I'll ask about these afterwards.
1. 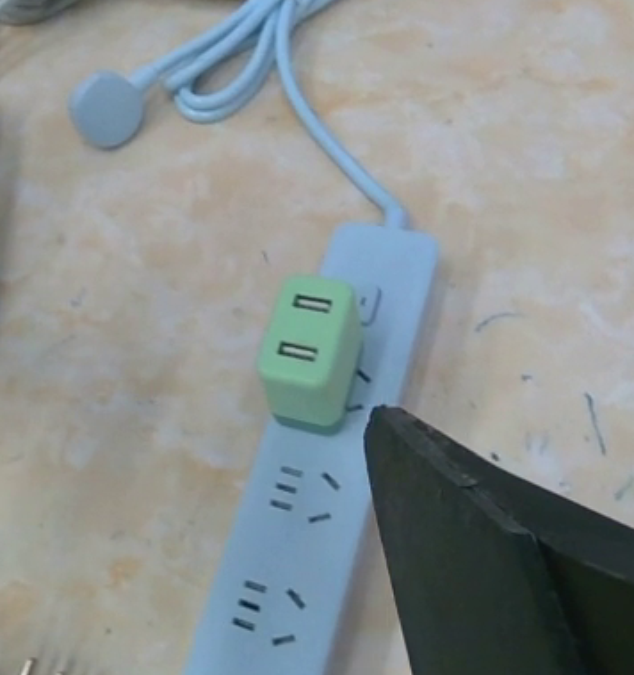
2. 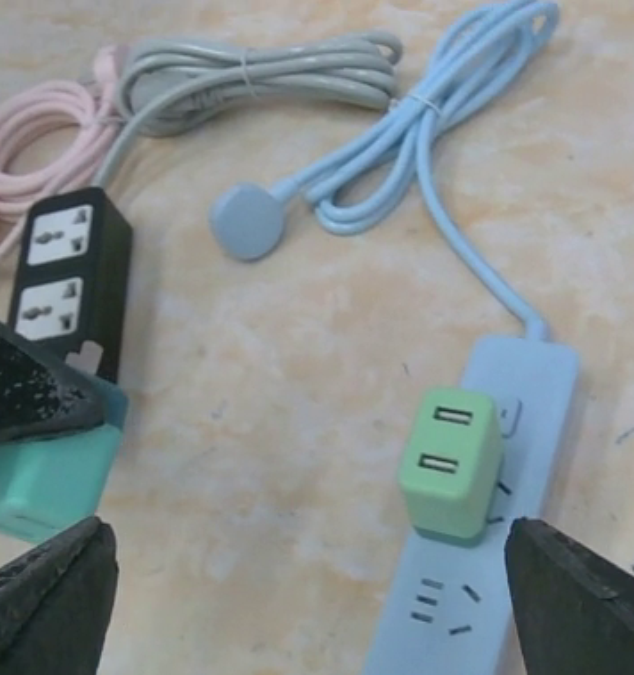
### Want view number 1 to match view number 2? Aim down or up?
up

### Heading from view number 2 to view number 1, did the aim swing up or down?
down

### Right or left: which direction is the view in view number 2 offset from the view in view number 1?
left

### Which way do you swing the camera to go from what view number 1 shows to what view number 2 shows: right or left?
left

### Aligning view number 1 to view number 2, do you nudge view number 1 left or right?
right

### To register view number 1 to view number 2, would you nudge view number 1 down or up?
down

